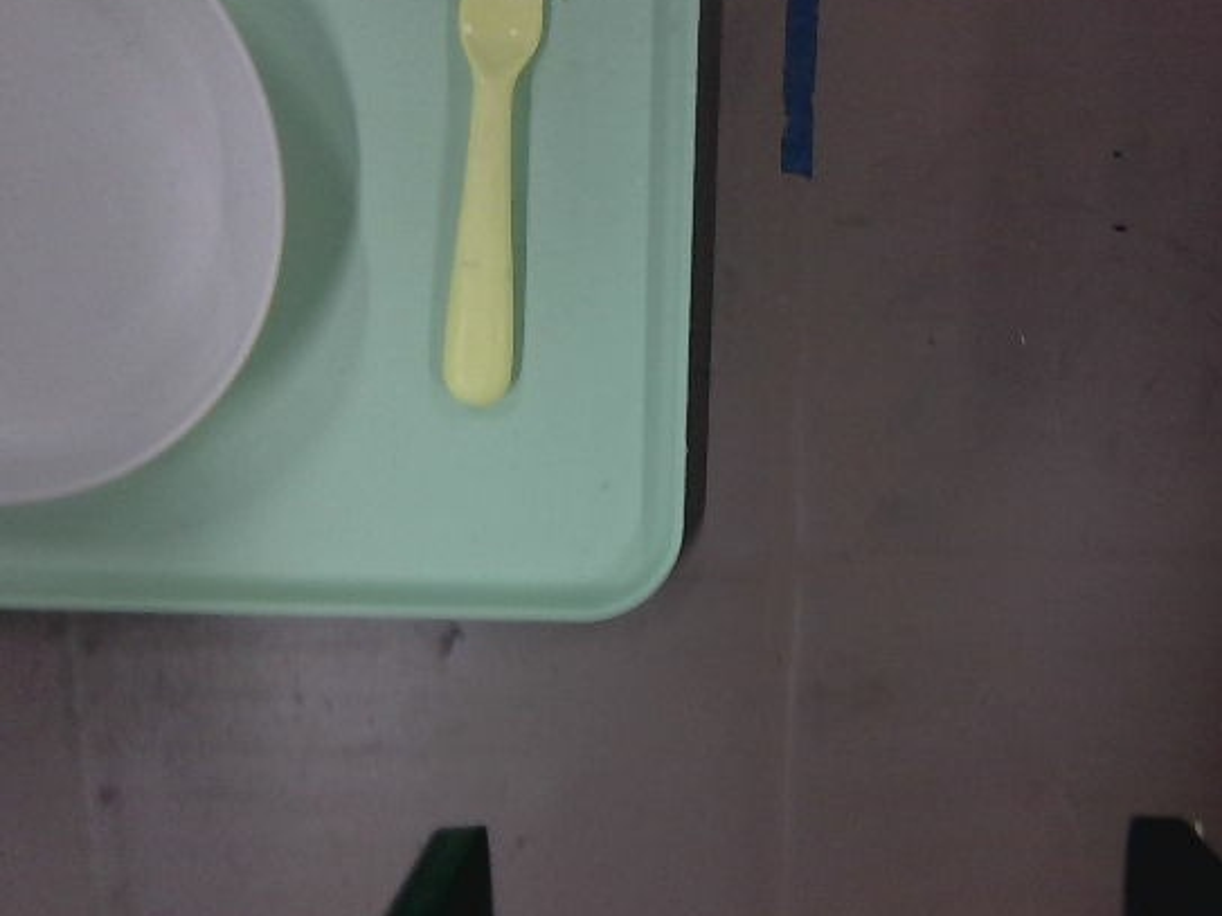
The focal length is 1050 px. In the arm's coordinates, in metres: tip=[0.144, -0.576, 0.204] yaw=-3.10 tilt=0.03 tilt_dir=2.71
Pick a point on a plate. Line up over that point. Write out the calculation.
Plate: at (142, 199)
Where the gripper would land: (743, 562)
Offset right in the image ~ -0.189 m
Offset up in the image ~ 0.126 m
Image right, in the arm's axes = (cos(yaw), sin(yaw)) = (cos(-3.10), sin(-3.10)) = (-0.999, -0.042)
Image up, in the arm's axes = (-sin(yaw), cos(yaw)) = (0.042, -0.999)
Move = offset right * image right + offset up * image up = -0.189 * (-0.999, -0.042) + 0.126 * (0.042, -0.999) = (0.194, -0.118) m
Goal = tip + move = (0.144, -0.576) + (0.194, -0.118) = (0.338, -0.694) m
Length of the move = sqrt(0.194**2 + (-0.118)**2) = 0.227 m
Lined up already (within 0.02 m)? 0.227 >= 0.02, so no
